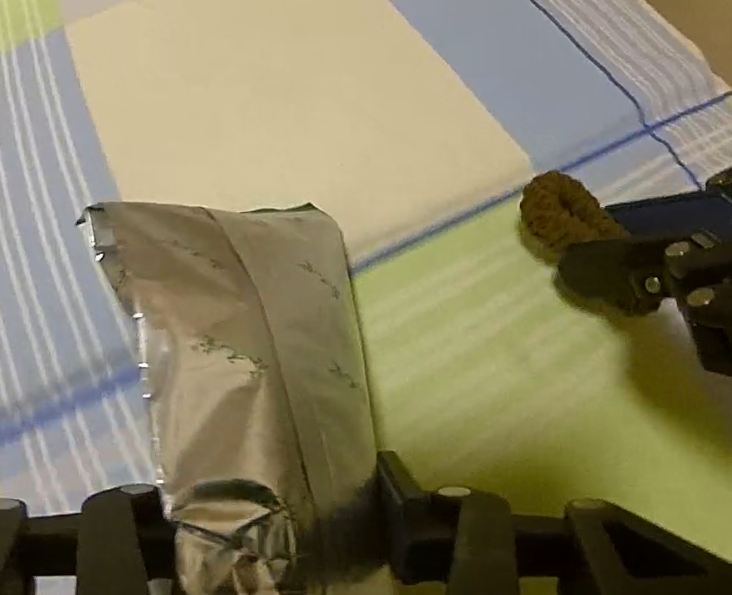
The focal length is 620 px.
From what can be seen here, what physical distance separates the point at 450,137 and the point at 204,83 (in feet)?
0.330

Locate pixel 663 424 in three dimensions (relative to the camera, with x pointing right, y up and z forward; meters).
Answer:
(0.105, -0.043, 0.197)

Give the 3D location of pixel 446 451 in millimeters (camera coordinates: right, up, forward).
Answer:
(25, -46, 183)

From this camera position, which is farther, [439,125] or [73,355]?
[439,125]

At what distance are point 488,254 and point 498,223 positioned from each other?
1.4 cm

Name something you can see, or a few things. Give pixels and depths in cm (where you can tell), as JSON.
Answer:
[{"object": "checked tablecloth", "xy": [316, 60], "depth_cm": 25.0}, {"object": "scrunchie", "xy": [557, 205], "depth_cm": 21.0}, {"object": "silver foil pouch", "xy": [250, 359]}]

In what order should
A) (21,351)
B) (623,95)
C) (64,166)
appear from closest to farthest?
(21,351) < (64,166) < (623,95)

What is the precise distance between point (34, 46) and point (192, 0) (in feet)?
0.252

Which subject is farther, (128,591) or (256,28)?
(256,28)

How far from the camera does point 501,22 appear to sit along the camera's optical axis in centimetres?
28.0

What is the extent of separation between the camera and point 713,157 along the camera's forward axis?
0.864ft

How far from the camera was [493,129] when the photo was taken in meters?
0.244

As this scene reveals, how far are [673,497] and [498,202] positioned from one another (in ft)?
0.405

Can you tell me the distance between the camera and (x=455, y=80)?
0.836 ft

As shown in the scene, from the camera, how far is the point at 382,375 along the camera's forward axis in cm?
19.1

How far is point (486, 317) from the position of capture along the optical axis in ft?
0.674

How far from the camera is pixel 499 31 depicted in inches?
10.90

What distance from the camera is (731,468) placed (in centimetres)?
19.3
